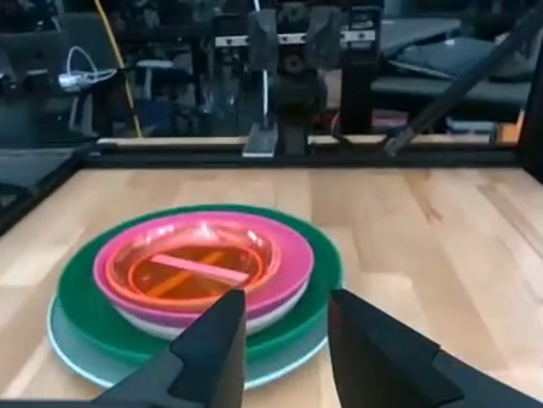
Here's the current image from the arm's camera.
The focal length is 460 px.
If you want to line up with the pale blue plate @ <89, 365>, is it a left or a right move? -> Left
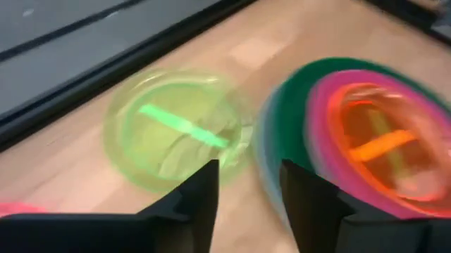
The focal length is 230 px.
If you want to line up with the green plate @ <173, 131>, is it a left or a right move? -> Left
